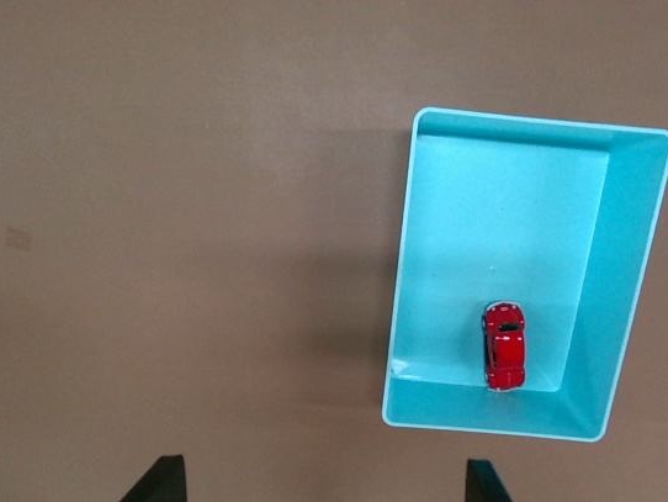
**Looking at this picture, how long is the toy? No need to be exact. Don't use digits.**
four inches

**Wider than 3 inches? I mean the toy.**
no

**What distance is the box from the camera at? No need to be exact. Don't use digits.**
nineteen inches

